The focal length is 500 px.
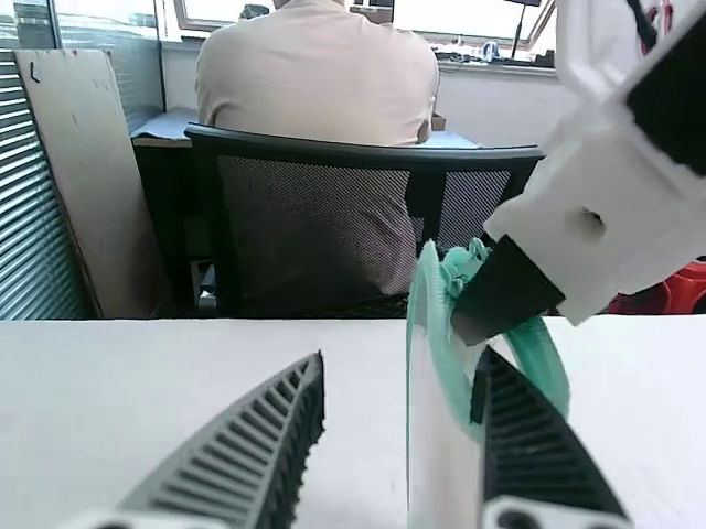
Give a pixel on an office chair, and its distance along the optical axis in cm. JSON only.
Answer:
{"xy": [321, 220], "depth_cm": 75.8}

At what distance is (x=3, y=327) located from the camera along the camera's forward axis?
47.2 centimetres

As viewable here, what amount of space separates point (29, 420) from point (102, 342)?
9.3 centimetres

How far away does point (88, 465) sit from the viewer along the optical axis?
337mm

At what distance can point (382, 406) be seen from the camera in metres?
0.38

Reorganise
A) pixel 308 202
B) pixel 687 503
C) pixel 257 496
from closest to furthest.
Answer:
1. pixel 257 496
2. pixel 687 503
3. pixel 308 202

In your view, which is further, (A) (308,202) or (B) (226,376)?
(A) (308,202)

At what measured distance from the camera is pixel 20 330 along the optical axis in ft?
1.54

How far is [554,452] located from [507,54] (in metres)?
2.50

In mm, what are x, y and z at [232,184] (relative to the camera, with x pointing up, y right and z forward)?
(122, -178, 724)

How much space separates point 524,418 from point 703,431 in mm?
361

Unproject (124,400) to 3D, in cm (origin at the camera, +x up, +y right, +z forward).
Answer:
(-10.3, -17.9, 38.9)

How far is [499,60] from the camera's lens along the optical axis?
2.29m

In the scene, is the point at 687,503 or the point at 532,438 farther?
the point at 687,503

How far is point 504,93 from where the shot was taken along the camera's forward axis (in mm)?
2274

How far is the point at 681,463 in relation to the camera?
33.8cm

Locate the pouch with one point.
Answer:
[441,442]

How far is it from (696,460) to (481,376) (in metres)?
0.33

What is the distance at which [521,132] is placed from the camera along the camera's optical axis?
7.715 ft
